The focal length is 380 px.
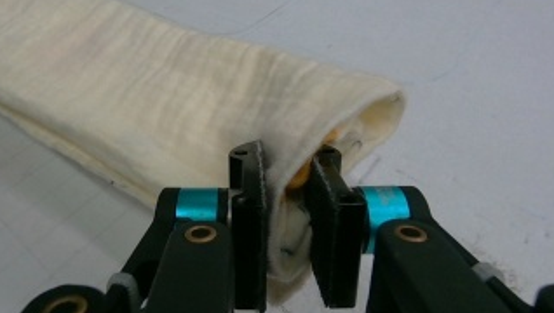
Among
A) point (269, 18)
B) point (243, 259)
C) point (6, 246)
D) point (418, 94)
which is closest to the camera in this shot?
point (243, 259)

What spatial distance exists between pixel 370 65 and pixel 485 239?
128 millimetres

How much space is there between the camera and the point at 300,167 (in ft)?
0.309

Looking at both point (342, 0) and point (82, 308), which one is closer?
point (82, 308)

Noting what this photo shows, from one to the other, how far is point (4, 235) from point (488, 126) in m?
0.251

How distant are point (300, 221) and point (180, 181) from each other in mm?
43

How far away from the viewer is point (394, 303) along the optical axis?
0.220ft

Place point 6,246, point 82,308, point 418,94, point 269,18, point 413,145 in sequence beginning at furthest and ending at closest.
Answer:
point 269,18
point 418,94
point 413,145
point 6,246
point 82,308

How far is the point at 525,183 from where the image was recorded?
19.1cm

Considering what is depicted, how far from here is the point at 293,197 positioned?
0.097 meters

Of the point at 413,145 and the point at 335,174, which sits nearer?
the point at 335,174

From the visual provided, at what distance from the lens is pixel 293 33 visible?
0.901ft

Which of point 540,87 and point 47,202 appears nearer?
point 47,202

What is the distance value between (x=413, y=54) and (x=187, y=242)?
238 millimetres

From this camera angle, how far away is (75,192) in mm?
179

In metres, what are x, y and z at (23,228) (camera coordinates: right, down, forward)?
(-0.117, 0.034, 0.164)

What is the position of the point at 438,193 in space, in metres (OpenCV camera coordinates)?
(0.075, 0.018, 0.185)

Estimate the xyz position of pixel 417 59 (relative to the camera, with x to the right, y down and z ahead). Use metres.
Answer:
(0.091, -0.063, 0.256)

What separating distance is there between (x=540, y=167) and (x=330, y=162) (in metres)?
0.157

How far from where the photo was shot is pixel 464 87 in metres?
0.238

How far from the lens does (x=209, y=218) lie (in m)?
0.076

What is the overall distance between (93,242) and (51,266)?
0.019 m

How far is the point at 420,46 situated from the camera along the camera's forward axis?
0.877ft
